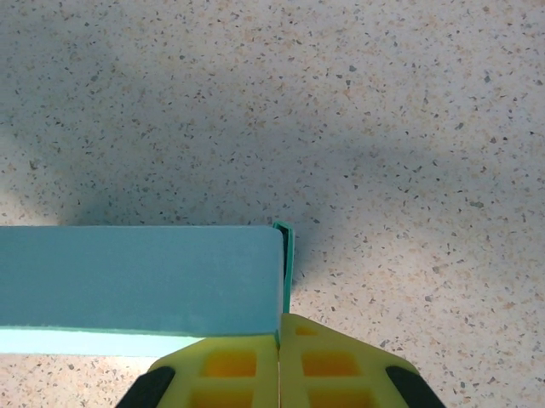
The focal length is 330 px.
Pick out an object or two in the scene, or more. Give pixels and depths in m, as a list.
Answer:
- paper box (137,275): 0.095 m

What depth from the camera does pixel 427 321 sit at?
19.1 centimetres

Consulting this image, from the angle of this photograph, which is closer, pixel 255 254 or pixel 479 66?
pixel 255 254

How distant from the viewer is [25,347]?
11.8 centimetres

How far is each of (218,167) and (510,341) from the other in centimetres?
19.7

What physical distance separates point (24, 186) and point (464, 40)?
299 millimetres

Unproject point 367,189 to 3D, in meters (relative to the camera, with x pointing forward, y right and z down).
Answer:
(0.199, 0.056, -0.011)

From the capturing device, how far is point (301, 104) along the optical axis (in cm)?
20.6

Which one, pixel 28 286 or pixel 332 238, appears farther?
pixel 332 238

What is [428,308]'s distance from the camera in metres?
0.191

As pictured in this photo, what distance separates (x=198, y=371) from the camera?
0.064 meters

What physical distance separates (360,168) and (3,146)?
0.243m

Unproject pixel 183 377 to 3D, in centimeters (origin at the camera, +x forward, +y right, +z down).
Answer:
(6.0, -1.6, 3.1)

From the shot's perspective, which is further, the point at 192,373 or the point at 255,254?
the point at 255,254

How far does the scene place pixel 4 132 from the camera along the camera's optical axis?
0.757ft

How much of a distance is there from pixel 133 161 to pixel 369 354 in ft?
0.645

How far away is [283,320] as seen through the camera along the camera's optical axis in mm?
85

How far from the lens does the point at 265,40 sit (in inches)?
8.32
